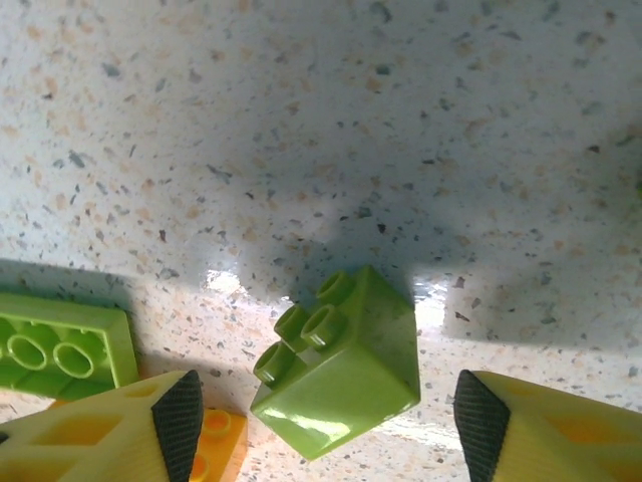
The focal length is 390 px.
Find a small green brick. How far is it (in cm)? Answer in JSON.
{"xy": [341, 367], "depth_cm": 7.4}
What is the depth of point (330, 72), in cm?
8.3
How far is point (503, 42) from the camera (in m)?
0.08
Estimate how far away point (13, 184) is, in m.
0.11
